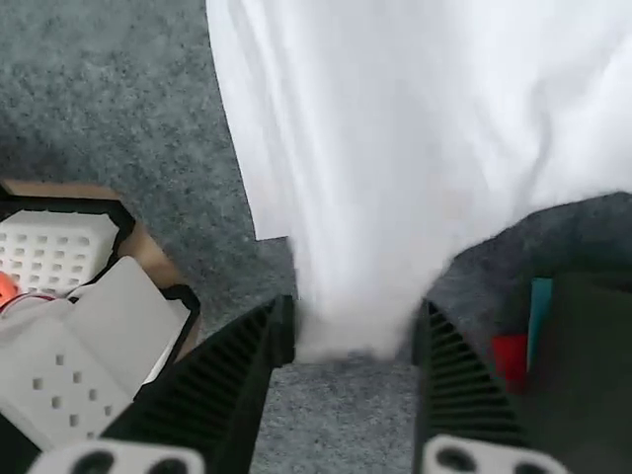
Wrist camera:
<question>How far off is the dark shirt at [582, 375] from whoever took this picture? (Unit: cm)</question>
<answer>Roughly 16.0cm from the viewpoint.</answer>
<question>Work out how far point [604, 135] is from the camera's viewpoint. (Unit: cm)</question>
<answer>Its depth is about 16.7cm.</answer>
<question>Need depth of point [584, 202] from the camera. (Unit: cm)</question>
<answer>It's roughly 18.3cm from the lens.</answer>
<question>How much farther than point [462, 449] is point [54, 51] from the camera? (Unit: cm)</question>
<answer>It's 10.4cm deeper.</answer>
